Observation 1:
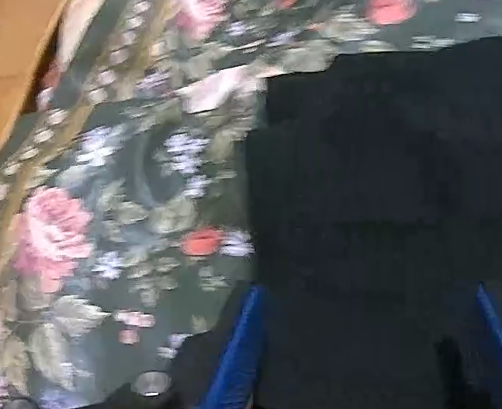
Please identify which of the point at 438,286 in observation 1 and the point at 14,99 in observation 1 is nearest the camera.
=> The point at 438,286 in observation 1.
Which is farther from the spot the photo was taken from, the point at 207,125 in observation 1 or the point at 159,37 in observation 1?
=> The point at 159,37 in observation 1.
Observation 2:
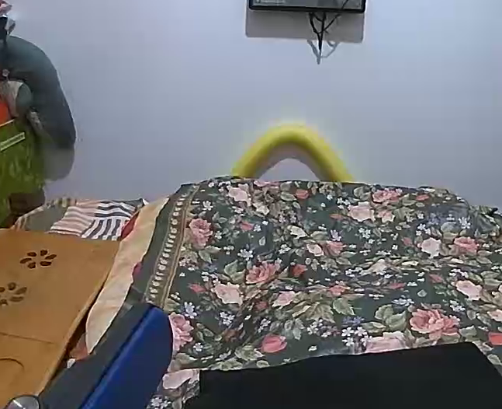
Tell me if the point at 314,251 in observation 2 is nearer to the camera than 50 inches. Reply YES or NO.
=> YES.
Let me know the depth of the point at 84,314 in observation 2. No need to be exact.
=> 29 inches.
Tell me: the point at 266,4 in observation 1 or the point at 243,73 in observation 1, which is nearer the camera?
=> The point at 243,73 in observation 1.
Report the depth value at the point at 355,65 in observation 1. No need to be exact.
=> 9 inches.
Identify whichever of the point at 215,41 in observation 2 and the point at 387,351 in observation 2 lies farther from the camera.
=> The point at 215,41 in observation 2.
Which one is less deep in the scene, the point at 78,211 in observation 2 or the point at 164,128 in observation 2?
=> The point at 78,211 in observation 2.
